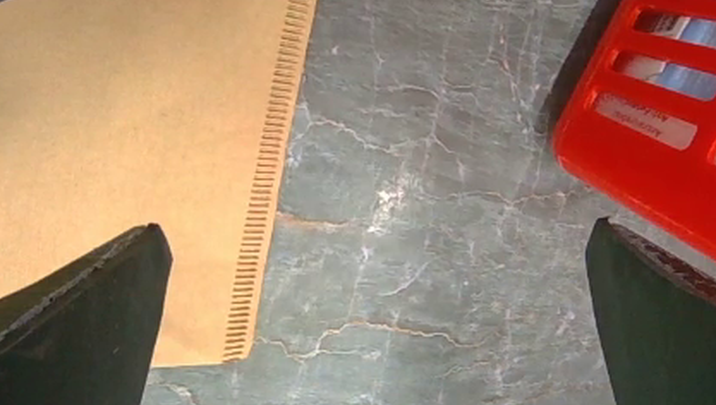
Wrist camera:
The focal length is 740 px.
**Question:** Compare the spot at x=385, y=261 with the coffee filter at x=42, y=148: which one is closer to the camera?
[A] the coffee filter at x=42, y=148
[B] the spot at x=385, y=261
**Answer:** A

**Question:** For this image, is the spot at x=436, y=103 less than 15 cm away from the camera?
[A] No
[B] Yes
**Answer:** A

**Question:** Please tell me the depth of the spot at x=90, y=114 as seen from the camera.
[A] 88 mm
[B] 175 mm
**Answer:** B

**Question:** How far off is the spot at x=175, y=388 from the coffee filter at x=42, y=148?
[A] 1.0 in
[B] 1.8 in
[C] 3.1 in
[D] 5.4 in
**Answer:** C

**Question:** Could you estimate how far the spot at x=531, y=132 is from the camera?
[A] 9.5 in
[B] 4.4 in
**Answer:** A

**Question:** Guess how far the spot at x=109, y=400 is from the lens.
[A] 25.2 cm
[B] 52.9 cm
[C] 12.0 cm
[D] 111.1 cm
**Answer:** C

